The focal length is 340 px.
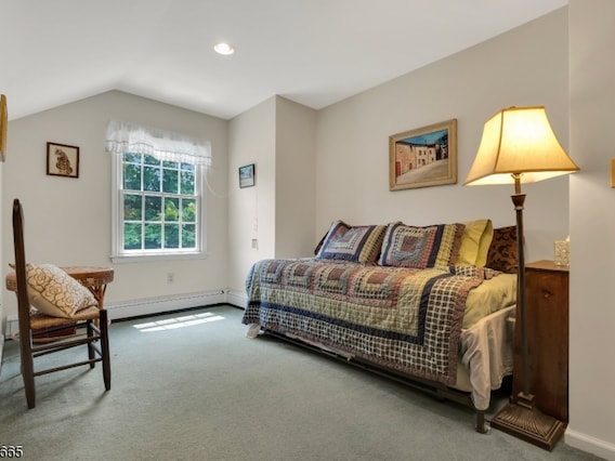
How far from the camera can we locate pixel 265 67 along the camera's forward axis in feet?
10.1

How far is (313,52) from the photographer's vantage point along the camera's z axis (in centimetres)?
283

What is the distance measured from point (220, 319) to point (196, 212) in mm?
1373

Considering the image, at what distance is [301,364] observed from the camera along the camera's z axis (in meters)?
2.44

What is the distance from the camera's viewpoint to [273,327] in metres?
2.84

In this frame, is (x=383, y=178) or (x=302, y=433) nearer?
(x=302, y=433)

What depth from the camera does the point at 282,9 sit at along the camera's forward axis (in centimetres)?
230

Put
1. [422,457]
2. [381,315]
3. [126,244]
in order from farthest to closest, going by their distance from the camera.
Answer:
[126,244]
[381,315]
[422,457]

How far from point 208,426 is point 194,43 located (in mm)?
2716

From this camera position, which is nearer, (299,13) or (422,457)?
(422,457)

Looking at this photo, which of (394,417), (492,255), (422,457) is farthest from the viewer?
(492,255)

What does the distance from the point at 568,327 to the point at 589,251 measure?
0.37m

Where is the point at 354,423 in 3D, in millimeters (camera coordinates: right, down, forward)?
(234, 959, 1675)

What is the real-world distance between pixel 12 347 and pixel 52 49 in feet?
7.55

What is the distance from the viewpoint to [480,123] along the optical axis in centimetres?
265

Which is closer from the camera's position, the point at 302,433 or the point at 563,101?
the point at 302,433

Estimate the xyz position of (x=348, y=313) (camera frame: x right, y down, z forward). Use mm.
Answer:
(270, 549, 2240)

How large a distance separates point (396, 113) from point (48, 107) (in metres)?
3.26

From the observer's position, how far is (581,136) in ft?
4.79

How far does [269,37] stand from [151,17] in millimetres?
830

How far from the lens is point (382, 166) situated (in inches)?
132

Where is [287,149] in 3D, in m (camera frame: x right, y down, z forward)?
(-0.22, -0.90, 3.77)

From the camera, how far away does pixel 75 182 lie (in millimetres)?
3376
